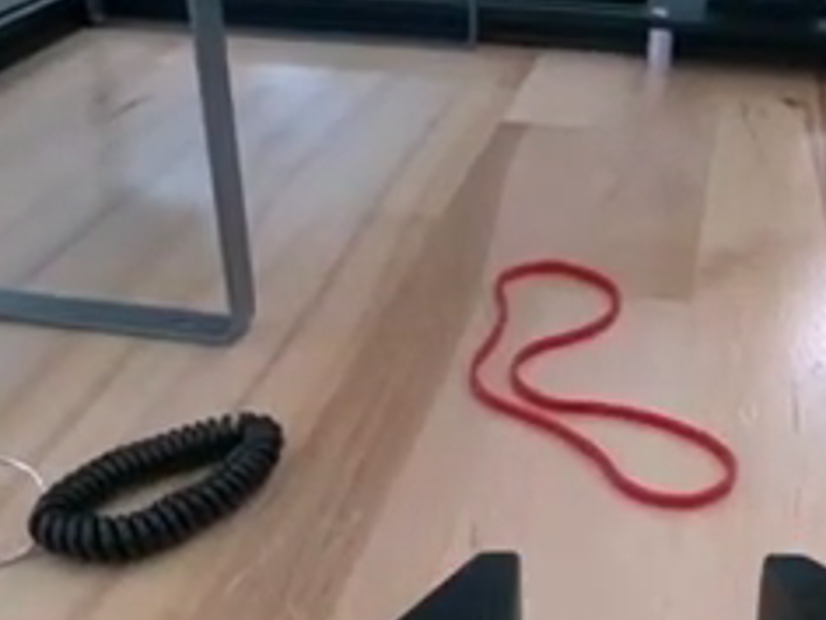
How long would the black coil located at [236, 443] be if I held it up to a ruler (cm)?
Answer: 5.9 cm
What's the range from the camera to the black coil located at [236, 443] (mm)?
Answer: 279 mm
